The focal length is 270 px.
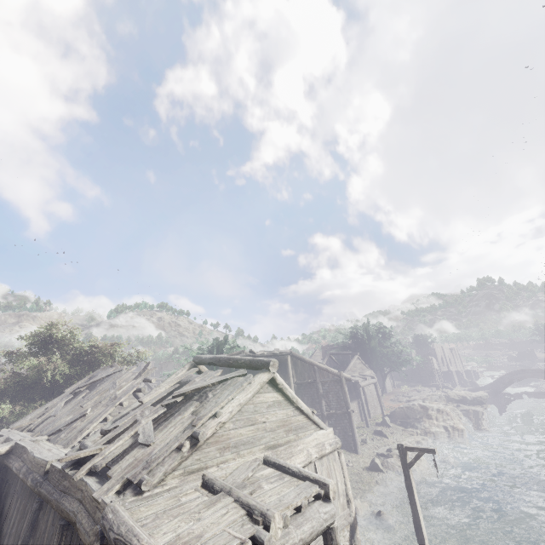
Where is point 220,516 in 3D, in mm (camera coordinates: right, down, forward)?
(-1062, 4945, 5523)

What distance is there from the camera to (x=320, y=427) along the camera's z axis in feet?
37.0

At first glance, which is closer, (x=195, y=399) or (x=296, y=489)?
(x=296, y=489)

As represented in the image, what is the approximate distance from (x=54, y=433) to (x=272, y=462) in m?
10.1

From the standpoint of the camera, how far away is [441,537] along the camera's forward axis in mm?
14570

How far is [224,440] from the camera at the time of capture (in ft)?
25.1

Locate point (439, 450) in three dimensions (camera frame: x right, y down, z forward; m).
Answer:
(16.41, 17.41, 26.72)

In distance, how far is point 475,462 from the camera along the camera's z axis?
24016 mm

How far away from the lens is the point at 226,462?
24.9 ft

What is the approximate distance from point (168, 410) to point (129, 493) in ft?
9.35

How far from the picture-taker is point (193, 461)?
6.87 m

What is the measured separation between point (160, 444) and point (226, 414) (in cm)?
176

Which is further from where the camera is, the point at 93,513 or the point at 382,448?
the point at 382,448

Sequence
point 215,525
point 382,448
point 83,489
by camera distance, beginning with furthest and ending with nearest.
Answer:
1. point 382,448
2. point 83,489
3. point 215,525

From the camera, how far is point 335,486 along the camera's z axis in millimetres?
7238

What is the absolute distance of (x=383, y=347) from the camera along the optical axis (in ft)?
154

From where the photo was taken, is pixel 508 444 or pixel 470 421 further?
pixel 470 421

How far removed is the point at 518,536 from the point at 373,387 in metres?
25.4

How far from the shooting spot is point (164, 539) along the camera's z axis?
4848 millimetres

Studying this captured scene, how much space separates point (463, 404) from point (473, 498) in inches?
1073

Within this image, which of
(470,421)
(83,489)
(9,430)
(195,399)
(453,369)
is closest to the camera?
(83,489)

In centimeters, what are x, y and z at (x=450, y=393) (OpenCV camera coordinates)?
(2686, 1836, 4122)

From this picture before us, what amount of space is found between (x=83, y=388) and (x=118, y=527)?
1342 centimetres
